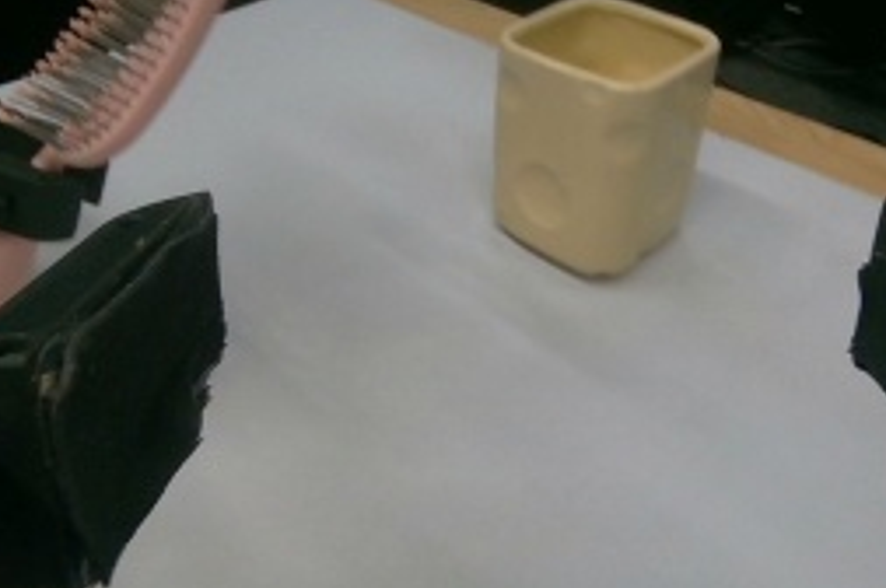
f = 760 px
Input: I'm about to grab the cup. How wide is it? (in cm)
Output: about 9.6 centimetres
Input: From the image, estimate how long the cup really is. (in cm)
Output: about 13.4 centimetres
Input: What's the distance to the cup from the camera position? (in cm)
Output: about 31.9 centimetres
